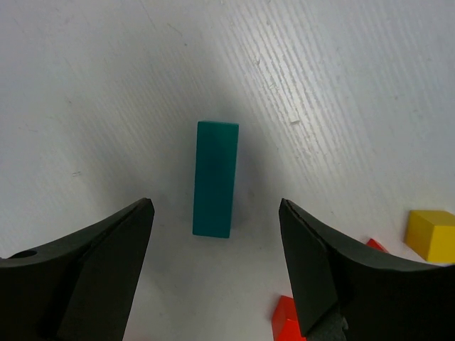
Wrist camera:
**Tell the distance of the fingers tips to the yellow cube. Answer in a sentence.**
Measured at the fingertips, my distance to the yellow cube is 13.3 centimeters.

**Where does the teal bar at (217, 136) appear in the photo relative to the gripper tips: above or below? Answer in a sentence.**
In the photo, the teal bar at (217, 136) is above the gripper tips.

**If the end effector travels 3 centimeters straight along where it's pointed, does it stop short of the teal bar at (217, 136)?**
yes

